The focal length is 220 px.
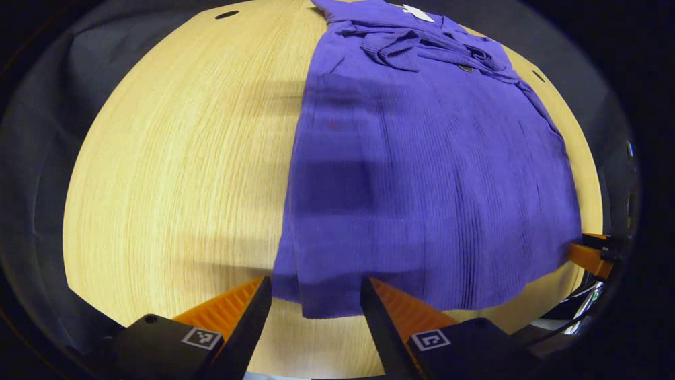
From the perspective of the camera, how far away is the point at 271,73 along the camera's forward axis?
19.9 centimetres

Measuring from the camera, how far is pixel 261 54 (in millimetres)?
214

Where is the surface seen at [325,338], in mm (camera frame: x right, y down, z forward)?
(-6, 135, 134)

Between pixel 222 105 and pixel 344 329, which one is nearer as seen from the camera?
pixel 344 329

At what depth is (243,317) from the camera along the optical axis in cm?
8.2

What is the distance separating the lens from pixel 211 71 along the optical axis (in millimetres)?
203

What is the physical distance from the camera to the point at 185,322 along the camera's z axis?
6.4 cm

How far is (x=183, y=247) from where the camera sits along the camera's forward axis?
14.0cm

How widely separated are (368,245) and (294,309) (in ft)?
0.264

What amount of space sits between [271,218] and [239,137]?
8.8cm

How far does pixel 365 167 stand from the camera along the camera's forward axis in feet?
0.566

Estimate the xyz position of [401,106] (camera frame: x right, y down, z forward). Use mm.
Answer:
(68, -97, 200)

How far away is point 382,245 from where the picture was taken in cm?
15.4

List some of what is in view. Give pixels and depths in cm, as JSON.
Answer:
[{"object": "tabletop", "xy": [167, 174], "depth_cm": 15.6}]

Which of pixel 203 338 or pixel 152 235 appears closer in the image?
pixel 203 338

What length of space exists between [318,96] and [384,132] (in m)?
0.074

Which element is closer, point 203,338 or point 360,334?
point 203,338

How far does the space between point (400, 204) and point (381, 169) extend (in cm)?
3.5
